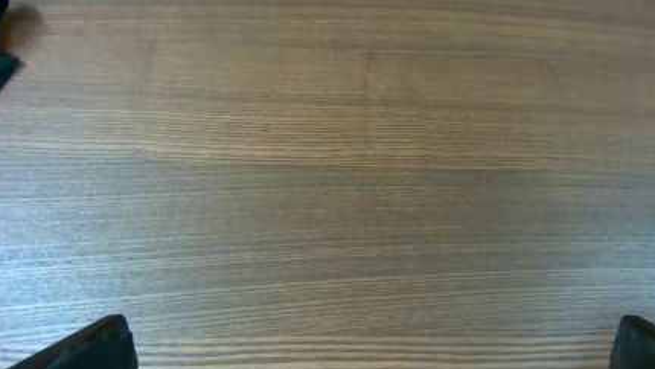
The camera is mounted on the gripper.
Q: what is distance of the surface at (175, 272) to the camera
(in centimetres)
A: 32.5cm, roughly.
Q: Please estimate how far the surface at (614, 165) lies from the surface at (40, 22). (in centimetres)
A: ~46.0cm
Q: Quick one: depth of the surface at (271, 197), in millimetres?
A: I'd estimate 348mm.
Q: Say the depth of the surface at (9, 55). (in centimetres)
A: Close to 36.7cm.
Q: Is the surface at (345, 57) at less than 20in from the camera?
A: yep
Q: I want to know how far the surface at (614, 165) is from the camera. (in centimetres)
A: The depth is 38.1cm.
